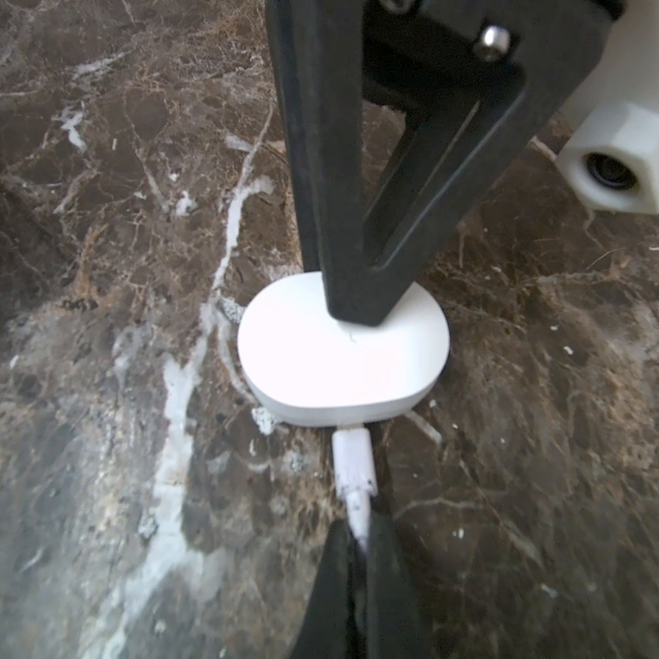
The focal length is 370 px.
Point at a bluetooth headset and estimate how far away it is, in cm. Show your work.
Pixel: (342, 353)
Endpoints: (238, 349), (448, 349)
Span in the image = 448 - 238 = 210 px
Real span ~ 5.8 cm
Depth = focal length * real span / span in the image = 370 * 5.8 / 210 = 10.2 cm
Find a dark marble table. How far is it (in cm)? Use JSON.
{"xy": [6, 285], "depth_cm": 12.6}
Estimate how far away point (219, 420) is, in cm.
11.2
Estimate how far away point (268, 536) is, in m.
0.099
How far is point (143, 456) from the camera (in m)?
0.105
